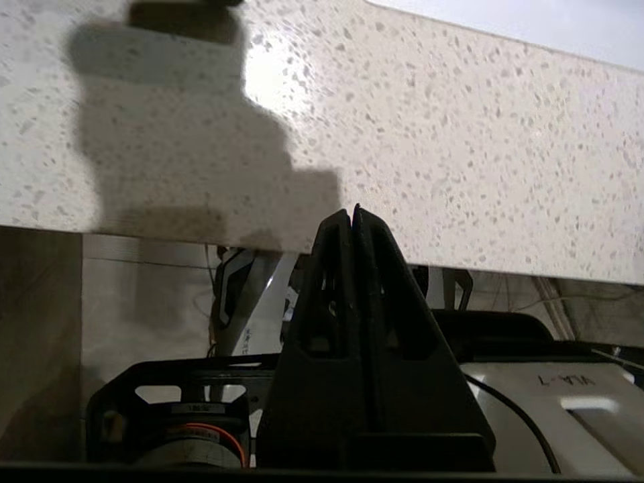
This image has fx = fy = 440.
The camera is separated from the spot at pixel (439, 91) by 227 millimeters.
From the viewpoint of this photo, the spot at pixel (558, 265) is 281 millimeters away.
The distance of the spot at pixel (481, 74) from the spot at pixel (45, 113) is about 211 millimeters.
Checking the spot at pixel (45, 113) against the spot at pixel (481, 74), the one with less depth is the spot at pixel (45, 113).
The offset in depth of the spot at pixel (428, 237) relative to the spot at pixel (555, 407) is -117 millimeters.
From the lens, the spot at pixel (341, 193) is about 235 millimeters away.
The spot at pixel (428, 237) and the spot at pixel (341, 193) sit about 60 millimeters from each other.
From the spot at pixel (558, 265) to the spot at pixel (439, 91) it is 141 millimeters.
